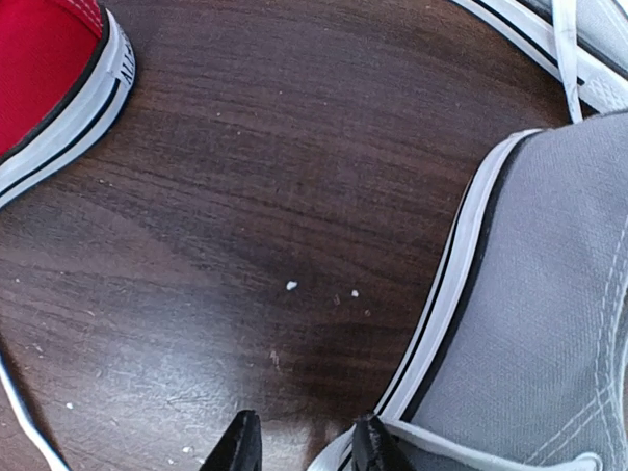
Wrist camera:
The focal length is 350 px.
Query: If you walked around to the far side and faced the camera, would the grey shoe @ column 504, row 395 be on your left or right relative to the red sneaker @ column 49, row 64?
Result: Left.
Query: Rotating the picture 90 degrees counterclockwise, which would sit farther right, the grey shoe @ column 504, row 395 or the red sneaker @ column 49, row 64?
Result: The grey shoe.
Query: With pixel rows counted downward from the top edge, which has the smaller row number, the grey shoe @ column 504, row 395 or the red sneaker @ column 49, row 64?
Result: The red sneaker.
Query: If the camera panned right, would the red sneaker @ column 49, row 64's distance from the centre of the view grow?
Result: Yes.
